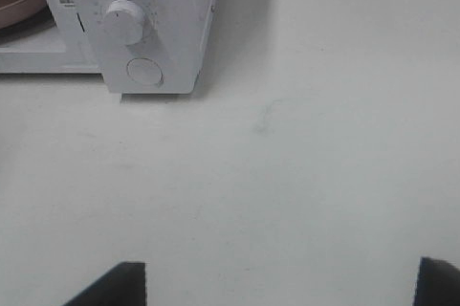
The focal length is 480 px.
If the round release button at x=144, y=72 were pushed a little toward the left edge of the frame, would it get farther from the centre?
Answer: Yes.
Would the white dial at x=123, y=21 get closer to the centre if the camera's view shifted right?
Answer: No.
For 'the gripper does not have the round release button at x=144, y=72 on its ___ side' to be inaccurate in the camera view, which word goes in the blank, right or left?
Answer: Left.
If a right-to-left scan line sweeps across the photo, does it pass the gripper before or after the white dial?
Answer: Before.
